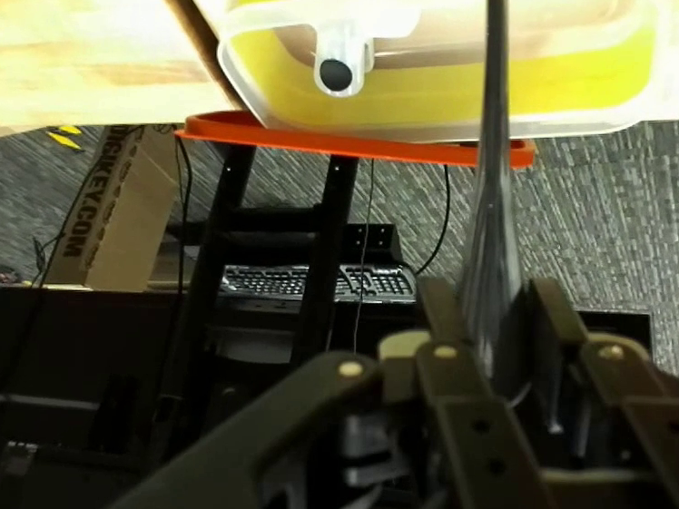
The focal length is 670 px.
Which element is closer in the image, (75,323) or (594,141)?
(75,323)

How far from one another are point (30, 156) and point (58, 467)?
77.51 inches

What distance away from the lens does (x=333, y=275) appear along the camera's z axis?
4.366 ft

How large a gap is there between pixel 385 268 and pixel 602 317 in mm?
436

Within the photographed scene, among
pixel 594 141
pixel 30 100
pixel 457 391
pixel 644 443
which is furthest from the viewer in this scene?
pixel 594 141

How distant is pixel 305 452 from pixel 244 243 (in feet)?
4.561

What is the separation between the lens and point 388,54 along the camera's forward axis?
0.441 m

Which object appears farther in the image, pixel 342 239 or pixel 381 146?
pixel 342 239

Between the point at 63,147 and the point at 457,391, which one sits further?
the point at 63,147

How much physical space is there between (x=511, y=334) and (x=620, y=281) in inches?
117.43

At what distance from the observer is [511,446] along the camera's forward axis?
0.302 ft

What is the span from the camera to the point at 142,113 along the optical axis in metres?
0.573

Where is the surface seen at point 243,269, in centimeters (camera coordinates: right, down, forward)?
(-21.3, 3.3, 150.4)

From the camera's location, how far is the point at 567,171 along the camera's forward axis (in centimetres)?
218.7

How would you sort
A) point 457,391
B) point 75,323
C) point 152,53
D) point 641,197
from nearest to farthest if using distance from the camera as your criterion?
point 457,391 → point 152,53 → point 75,323 → point 641,197

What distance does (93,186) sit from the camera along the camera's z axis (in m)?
1.937

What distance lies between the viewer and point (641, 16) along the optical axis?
36.8 centimetres

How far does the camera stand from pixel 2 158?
3.043 meters

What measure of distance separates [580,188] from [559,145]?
26.7cm

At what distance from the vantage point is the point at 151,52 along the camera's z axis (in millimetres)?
499

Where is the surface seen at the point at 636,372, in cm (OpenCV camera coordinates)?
(5.4, 2.2, 11.9)

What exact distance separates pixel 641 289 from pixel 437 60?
2.822 metres

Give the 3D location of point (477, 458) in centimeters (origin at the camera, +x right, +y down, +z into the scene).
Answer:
(1.9, 2.8, 9.0)
